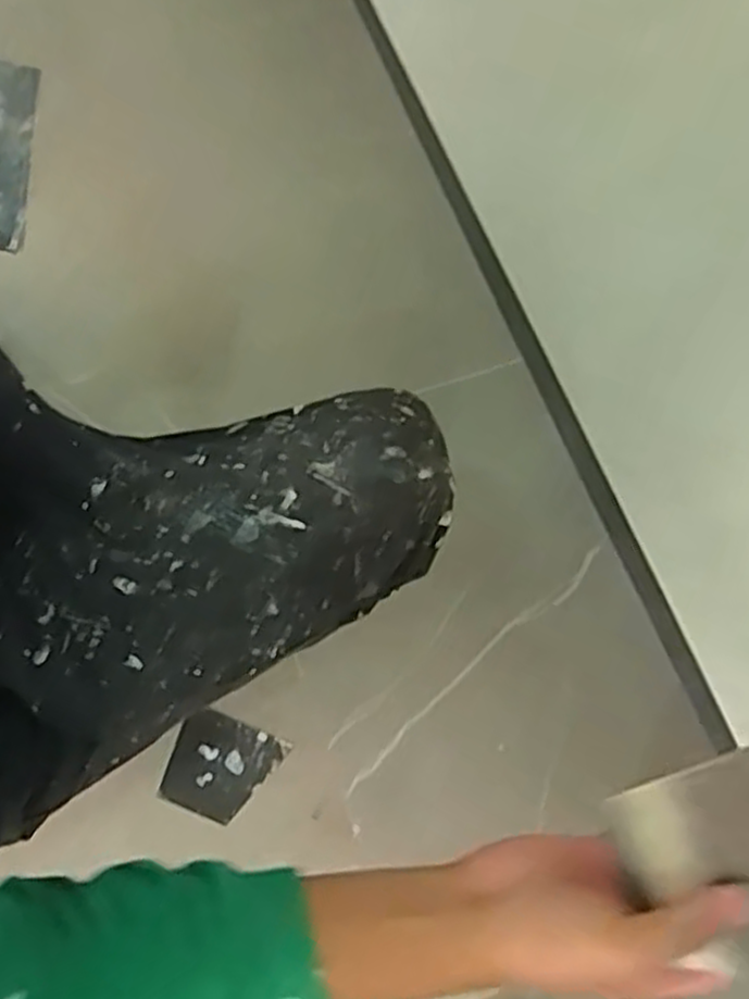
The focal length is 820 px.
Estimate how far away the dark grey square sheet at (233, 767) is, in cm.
83.7
